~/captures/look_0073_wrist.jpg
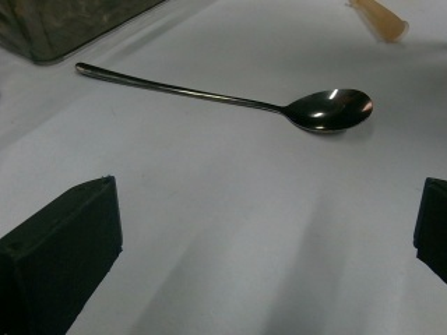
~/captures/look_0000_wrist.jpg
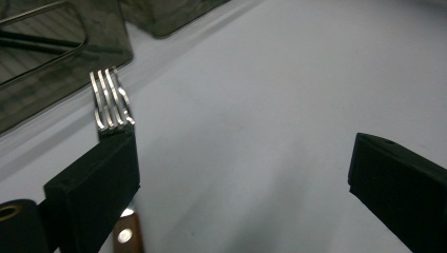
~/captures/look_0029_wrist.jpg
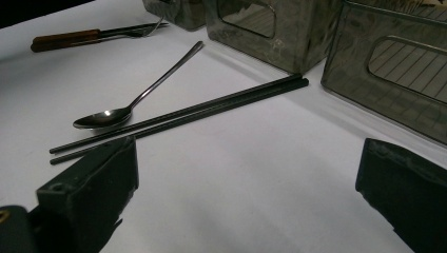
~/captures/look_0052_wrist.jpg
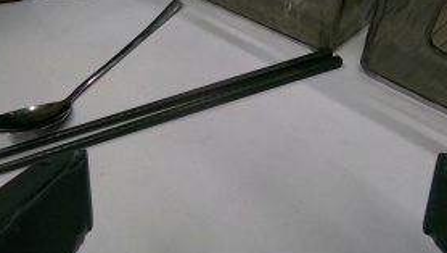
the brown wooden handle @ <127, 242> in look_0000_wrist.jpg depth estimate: 11.5 centimeters
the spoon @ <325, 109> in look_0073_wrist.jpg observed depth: 18.0 centimeters
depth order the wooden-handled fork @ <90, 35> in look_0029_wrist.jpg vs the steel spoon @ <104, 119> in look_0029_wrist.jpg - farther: the wooden-handled fork
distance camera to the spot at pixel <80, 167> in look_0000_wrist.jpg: 6.5 centimeters
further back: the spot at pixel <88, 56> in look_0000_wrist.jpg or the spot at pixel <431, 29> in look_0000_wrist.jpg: the spot at pixel <431, 29> in look_0000_wrist.jpg
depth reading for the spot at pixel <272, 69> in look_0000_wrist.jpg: 20.7 centimeters
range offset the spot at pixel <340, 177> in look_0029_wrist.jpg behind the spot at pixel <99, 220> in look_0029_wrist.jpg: 9.1 centimeters
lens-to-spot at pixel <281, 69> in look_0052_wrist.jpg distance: 22.3 centimeters
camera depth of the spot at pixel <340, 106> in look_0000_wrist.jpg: 18.7 centimeters
